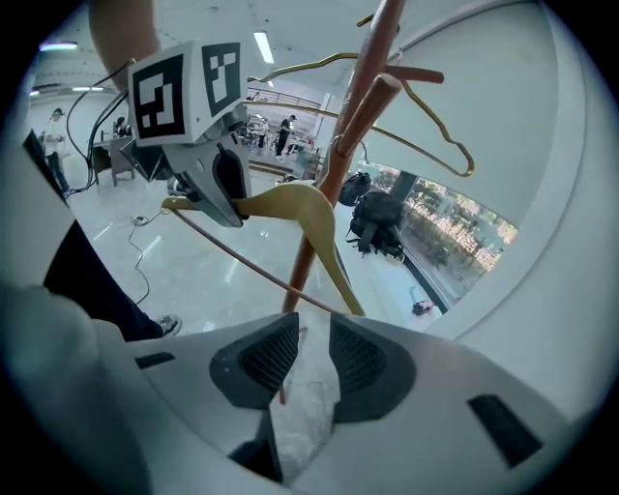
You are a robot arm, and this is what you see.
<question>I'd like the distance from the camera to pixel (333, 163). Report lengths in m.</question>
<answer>0.155 meters</answer>
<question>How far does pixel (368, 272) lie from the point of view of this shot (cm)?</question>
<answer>83.2 centimeters</answer>
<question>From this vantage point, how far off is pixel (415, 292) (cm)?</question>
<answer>66.8 centimeters</answer>
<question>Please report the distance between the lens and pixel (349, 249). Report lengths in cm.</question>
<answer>112.7 centimeters</answer>
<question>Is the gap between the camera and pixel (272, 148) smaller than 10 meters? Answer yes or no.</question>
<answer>Yes</answer>
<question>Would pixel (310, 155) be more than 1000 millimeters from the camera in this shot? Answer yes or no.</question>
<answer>Yes</answer>
